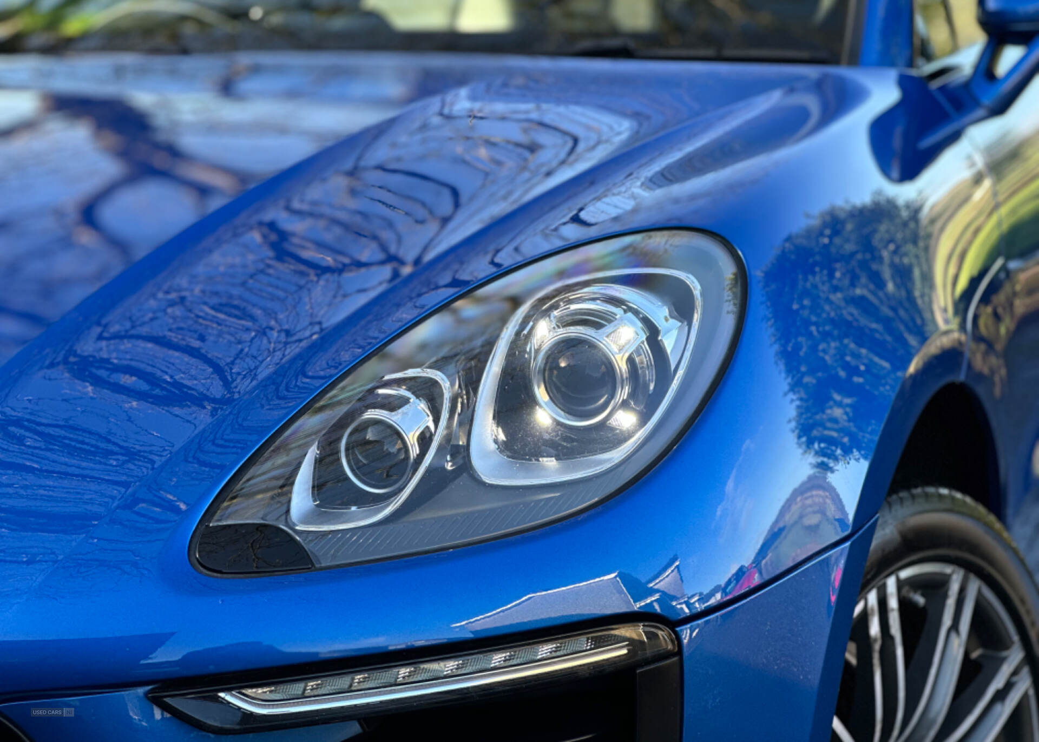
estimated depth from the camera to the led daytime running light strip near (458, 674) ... 1.56m
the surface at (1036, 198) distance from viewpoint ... 2.47m
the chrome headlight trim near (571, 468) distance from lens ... 1.64m
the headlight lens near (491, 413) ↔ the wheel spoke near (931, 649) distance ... 0.64m
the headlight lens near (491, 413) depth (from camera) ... 1.69m
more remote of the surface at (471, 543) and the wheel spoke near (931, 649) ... the wheel spoke near (931, 649)
